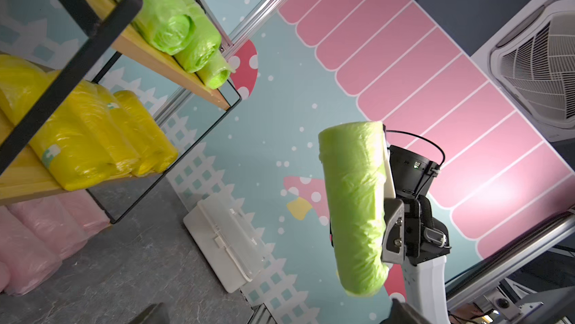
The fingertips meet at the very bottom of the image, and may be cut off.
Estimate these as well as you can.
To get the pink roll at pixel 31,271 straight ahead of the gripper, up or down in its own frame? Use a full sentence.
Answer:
In gripper coordinates, pointing straight at the pink roll at pixel 31,271 requires the gripper to move down.
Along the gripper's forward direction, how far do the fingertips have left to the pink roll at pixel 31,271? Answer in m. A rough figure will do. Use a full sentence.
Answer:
The along-axis distance from the fingertips to the pink roll at pixel 31,271 works out to 0.14 metres.
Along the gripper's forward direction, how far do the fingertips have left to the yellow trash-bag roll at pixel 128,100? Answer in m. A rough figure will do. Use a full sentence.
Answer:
The along-axis distance from the fingertips to the yellow trash-bag roll at pixel 128,100 works out to 0.34 metres.
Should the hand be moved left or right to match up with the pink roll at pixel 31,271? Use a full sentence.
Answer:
To reach the pink roll at pixel 31,271, the hand has to go left.
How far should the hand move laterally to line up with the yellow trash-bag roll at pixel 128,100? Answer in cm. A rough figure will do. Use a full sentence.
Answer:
The off-center distance of the yellow trash-bag roll at pixel 128,100 from the gripper centerline is 24 centimetres left.
